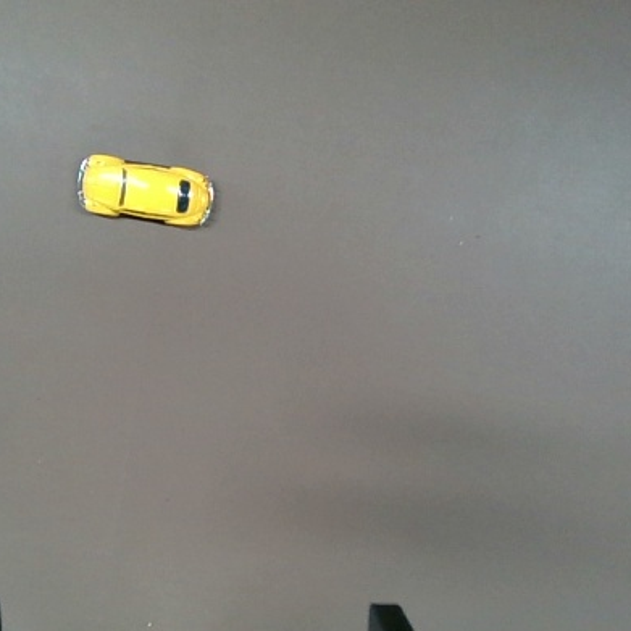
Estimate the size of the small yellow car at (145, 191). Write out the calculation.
Physical size ≈ 11.2 cm
Endpoints: (78, 180), (212, 203)
Apparent size = sqrt((212 - 78)^2 + (203 - 180)^2) = 136 px
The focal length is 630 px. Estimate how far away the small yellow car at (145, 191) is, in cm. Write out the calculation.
Depth = focal length * physical size / apparent size = 630 * 11.2 / 136 = 51.9 cm
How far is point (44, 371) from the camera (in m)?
0.578
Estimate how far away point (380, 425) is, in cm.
58.9
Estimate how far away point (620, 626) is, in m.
0.643
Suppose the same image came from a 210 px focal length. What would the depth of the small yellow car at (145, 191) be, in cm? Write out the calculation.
Depth = focal length * physical size / apparent size = 210 * 11.2 / 136 = 17.3 cm
